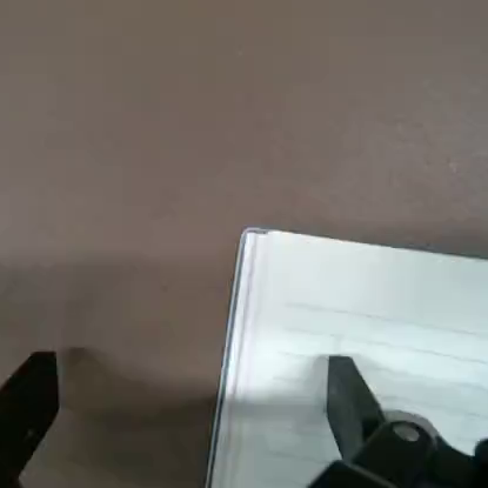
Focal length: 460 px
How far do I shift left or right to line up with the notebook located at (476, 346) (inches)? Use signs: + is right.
3.5
